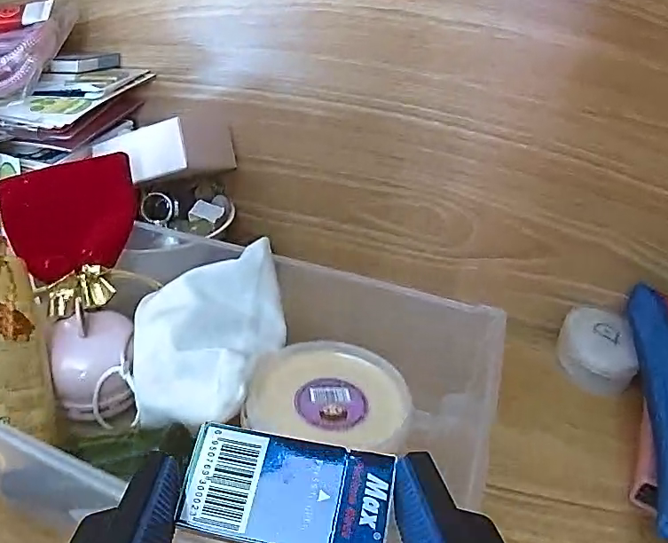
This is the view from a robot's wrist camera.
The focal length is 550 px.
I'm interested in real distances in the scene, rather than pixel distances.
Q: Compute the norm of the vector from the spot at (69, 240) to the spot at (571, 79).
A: 30.9cm
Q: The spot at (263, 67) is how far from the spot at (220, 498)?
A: 30.7cm
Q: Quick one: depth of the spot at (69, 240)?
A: 27.2cm
